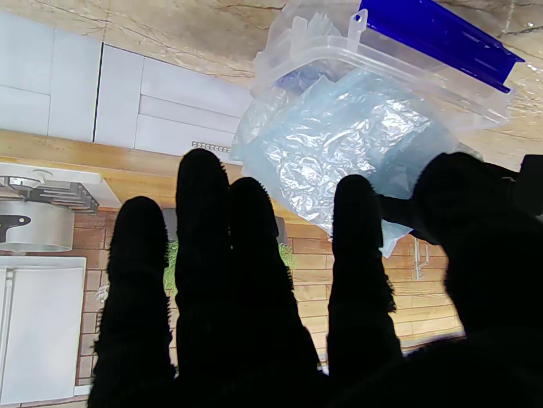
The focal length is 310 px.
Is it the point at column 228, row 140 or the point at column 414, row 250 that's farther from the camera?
The point at column 414, row 250
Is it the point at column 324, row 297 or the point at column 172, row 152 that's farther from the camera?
The point at column 324, row 297
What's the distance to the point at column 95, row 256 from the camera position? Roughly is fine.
About 421 mm
